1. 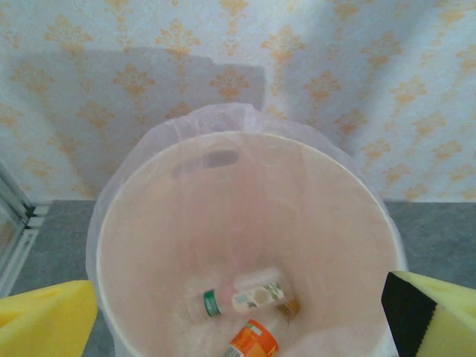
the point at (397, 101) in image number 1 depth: 476 mm
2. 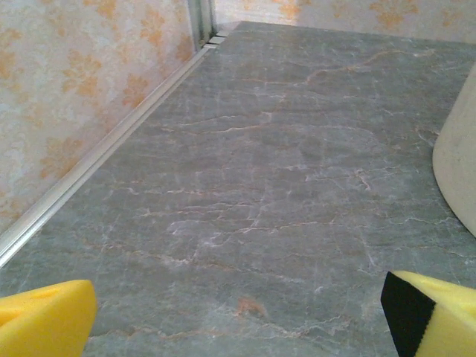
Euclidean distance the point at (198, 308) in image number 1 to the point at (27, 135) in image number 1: 407 mm
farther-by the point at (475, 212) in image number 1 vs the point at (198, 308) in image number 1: 223 mm
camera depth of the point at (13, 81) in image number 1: 423 mm
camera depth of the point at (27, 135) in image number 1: 496 mm
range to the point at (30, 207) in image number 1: 621 mm
